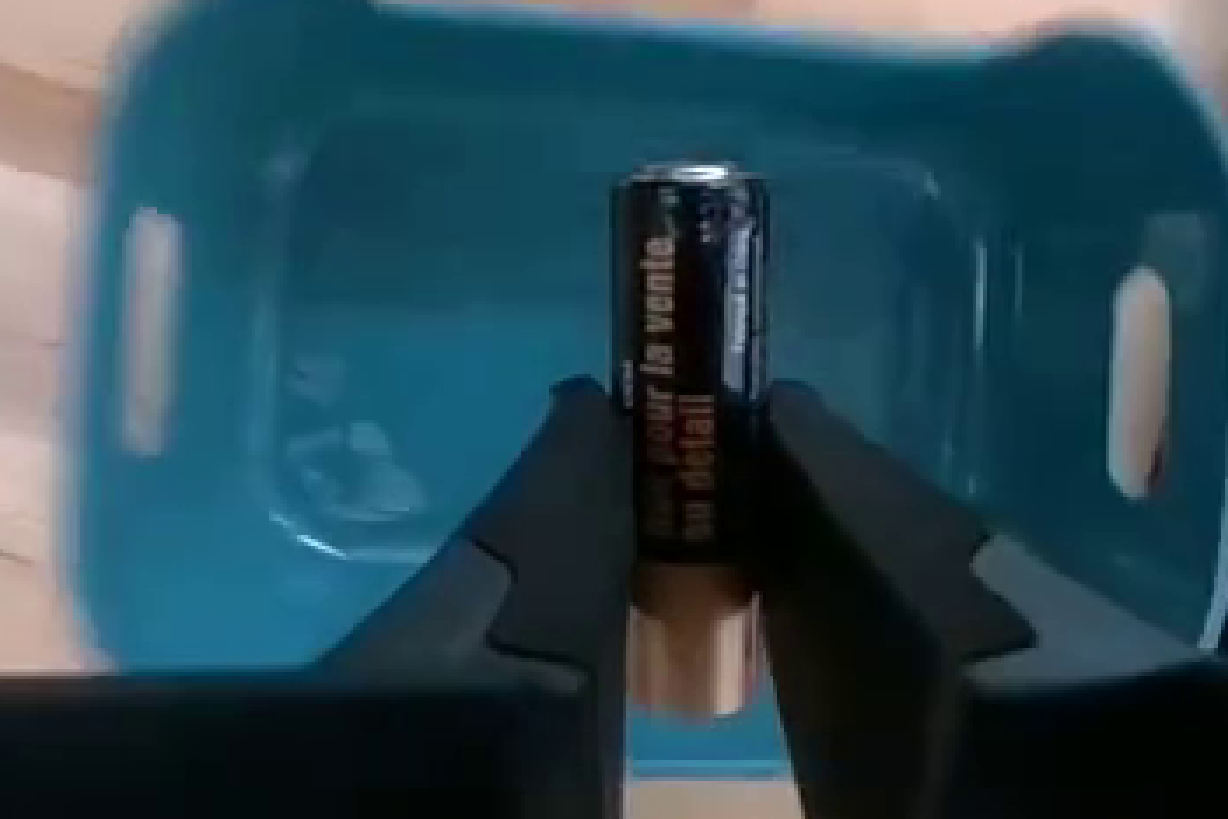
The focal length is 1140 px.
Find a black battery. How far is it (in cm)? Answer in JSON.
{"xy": [690, 211], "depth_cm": 9.1}
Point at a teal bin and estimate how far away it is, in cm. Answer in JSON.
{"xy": [372, 148], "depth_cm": 19.5}
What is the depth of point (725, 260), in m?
0.09
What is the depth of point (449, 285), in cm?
19.8
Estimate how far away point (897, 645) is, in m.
0.07
